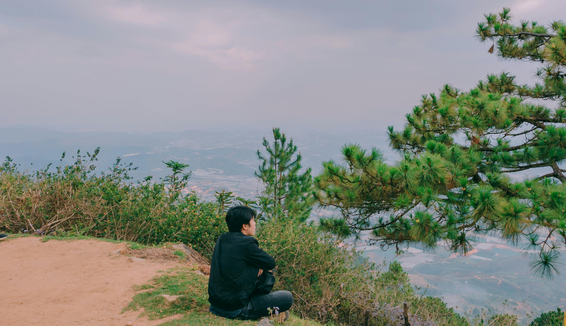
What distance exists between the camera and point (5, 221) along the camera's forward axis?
6125mm

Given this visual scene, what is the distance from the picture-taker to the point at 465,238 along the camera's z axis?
4730 mm

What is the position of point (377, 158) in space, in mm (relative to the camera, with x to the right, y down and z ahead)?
(1705, -79, 5078)

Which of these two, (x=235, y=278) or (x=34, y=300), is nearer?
(x=235, y=278)

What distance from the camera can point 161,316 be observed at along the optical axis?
308 centimetres

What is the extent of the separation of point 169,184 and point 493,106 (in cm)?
784

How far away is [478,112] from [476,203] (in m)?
2.98

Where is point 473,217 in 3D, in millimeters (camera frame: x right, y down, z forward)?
(3045, 877, 4492)

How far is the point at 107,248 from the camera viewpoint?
209 inches

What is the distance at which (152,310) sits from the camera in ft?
10.4

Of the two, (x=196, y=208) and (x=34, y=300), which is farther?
(x=196, y=208)

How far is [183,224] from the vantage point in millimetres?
6664

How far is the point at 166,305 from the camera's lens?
3303 mm

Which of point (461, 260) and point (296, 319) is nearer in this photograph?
point (296, 319)

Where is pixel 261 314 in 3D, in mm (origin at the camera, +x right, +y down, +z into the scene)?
(-234, 1642, 3039)

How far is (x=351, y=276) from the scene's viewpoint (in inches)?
209

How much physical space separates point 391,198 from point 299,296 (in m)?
2.63

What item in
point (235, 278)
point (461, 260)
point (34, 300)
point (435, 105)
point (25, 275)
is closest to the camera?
point (235, 278)

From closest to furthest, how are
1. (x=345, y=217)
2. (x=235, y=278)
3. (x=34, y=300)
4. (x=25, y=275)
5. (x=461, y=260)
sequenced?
(x=235, y=278), (x=34, y=300), (x=25, y=275), (x=345, y=217), (x=461, y=260)

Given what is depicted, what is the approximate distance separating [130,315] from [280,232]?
286cm

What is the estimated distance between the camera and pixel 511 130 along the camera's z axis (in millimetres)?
6707

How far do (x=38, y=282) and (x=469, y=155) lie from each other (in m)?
7.44

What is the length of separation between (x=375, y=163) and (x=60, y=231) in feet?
21.6
